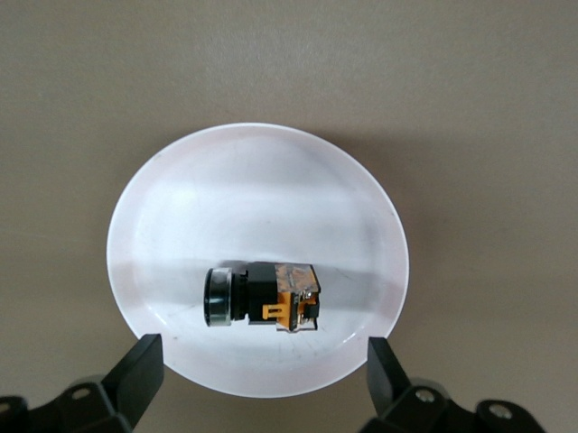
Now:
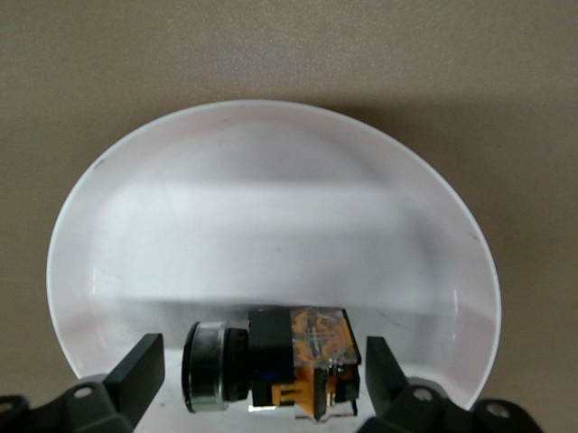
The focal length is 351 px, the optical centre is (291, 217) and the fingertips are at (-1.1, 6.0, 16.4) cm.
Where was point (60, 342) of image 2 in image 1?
[110, 278]
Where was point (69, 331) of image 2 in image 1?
[117, 272]
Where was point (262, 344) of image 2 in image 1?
[257, 280]
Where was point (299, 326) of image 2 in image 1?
[281, 272]
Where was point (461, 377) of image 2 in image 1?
[387, 311]
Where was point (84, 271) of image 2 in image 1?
[131, 233]
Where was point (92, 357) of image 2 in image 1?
[128, 290]
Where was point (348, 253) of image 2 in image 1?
[316, 227]
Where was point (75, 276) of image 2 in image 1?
[125, 235]
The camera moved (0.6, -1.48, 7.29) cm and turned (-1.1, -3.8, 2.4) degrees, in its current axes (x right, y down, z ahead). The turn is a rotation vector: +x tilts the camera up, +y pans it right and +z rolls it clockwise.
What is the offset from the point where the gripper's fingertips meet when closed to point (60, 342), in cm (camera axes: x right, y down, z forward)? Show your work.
In image 1: (110, 278)
Lens distortion: small
With the camera's turn undone = (110, 278) rotated by (1.1, 3.8, -2.4) degrees = (142, 276)
Disparity in x = 142 - 60 = 82 px
Pixels from centre = 142 - 291 = -149 px
Depth = (focal length * move right - pixels from centre * move ahead) / disparity = (351 * 0.6 - (-149) * 7.29) / 82 = (210.6 - (-1086.21)) / 82 = 1296.81 / 82 = 15.8 cm
Right of the camera = (x - centre x) * depth / focal length = (60 - 291) * 15.8 / 351 = -10.4 cm
Down from the camera = (y - centre y) * depth / focal length = (342 - 217) * 15.8 / 351 = 5.6 cm
From the fingertips = (right, down, depth) - fingertips = (-10.4, 5.6, 15.8) - (-1.1, 6.0, 16.4) = (-9.3, -0.4, -0.6) cm
Between the fingers? no
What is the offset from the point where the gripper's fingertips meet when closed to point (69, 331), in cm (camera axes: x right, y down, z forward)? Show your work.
In image 1: (117, 272)
Lens distortion: small
With the camera's turn undone = (117, 272) rotated by (1.1, 3.8, -2.4) degrees = (148, 270)
Disparity in x = 148 - 69 = 79 px
Pixels from centre = 148 - 291 = -143 px
Depth = (focal length * move right - pixels from centre * move ahead) / disparity = (351 * 0.6 - (-143) * 7.29) / 79 = (210.6 - (-1042.47)) / 79 = 1253.07 / 79 = 15.9 cm
Right of the camera = (x - centre x) * depth / focal length = (69 - 291) * 15.9 / 351 = -10.1 cm
Down from the camera = (y - centre y) * depth / focal length = (331 - 217) * 15.9 / 351 = 5.2 cm
From the fingertips = (right, down, depth) - fingertips = (-10.1, 5.2, 15.9) - (-1.1, 6.0, 16.4) = (-9.0, -0.8, -0.5) cm
Between the fingers? no
